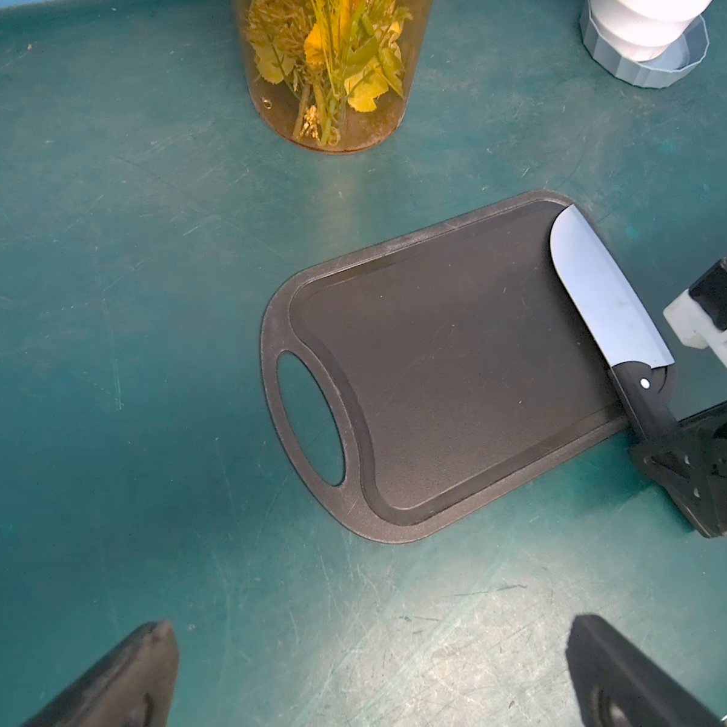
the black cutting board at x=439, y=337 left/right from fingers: Right by 4.9 centimetres.
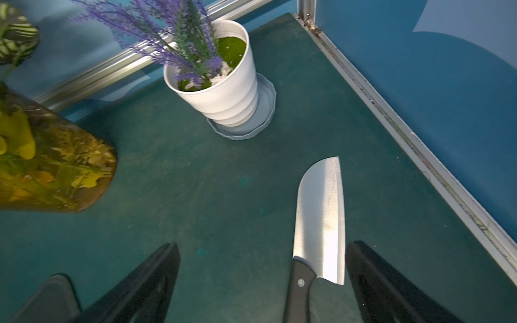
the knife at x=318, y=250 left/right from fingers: Right by 8.1 centimetres.
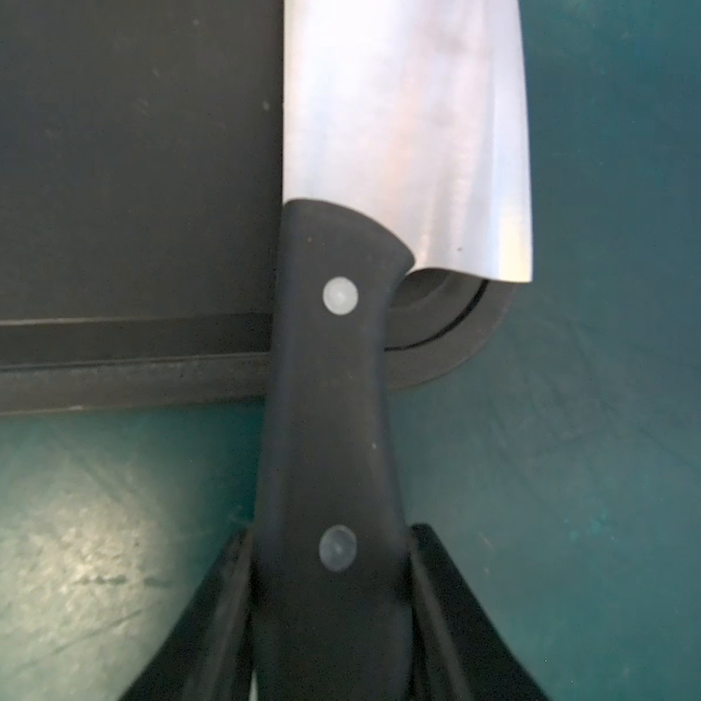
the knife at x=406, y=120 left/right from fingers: Right by 2.3 centimetres.
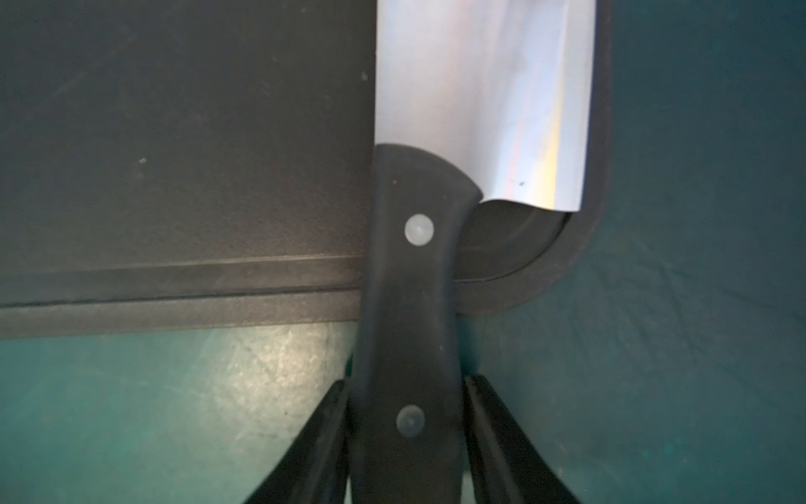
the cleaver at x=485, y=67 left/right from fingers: Right by 2.4 centimetres.
